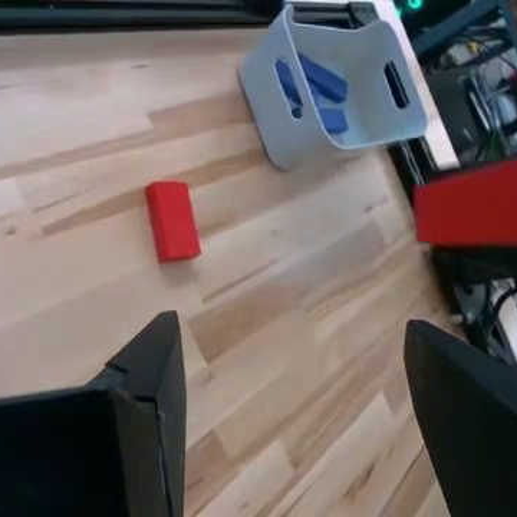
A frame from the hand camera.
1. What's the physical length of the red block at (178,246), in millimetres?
That's around 61 mm.
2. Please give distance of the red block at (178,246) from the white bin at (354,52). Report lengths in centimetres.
Estimated: 32.9 cm.
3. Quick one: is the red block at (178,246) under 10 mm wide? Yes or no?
no
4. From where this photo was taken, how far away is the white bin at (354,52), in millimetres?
Estimated at 531 mm.
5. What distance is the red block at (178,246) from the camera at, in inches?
Somewhere near 13.9 in.
